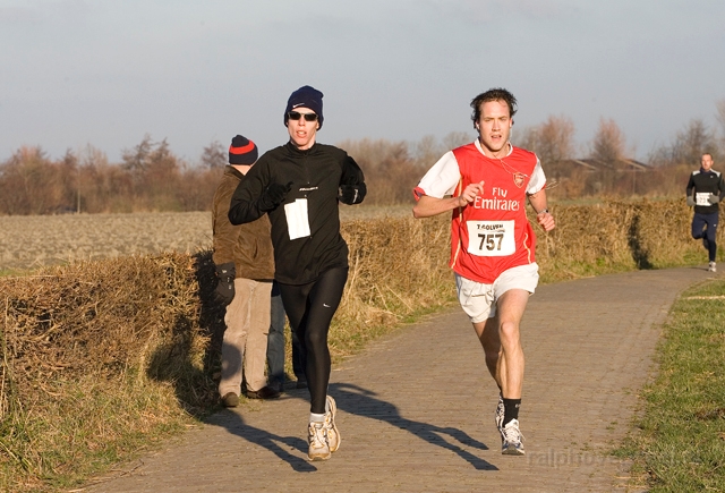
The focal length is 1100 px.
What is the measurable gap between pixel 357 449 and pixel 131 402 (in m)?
1.85

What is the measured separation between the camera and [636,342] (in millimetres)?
11633

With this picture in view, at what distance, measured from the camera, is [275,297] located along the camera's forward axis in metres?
9.61

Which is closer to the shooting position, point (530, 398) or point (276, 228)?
point (276, 228)

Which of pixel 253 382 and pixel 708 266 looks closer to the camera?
pixel 253 382

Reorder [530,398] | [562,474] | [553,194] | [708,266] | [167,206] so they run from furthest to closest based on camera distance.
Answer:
1. [167,206]
2. [553,194]
3. [708,266]
4. [530,398]
5. [562,474]

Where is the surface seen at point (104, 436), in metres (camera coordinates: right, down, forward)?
(-1.71, 1.26, 7.34)

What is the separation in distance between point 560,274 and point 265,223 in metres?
12.9

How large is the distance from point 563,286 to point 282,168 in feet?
42.5

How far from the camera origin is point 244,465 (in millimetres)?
6688

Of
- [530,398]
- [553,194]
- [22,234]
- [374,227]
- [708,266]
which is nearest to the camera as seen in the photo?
[530,398]

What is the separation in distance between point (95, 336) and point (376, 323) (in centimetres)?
620

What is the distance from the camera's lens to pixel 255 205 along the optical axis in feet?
21.6

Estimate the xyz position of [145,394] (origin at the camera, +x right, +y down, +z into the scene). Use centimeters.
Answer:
(-159, 109, 809)

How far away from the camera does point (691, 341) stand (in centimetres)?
1151

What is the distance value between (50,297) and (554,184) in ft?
10.8

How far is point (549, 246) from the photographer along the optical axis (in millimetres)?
21656

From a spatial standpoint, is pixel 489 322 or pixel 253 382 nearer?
pixel 489 322

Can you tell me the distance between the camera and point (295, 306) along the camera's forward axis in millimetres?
6773

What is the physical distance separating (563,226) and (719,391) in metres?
13.9

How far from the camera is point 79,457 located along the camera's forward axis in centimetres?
688

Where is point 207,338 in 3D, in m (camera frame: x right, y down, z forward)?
(-1.33, 0.79, 9.51)

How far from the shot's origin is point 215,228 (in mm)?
8875
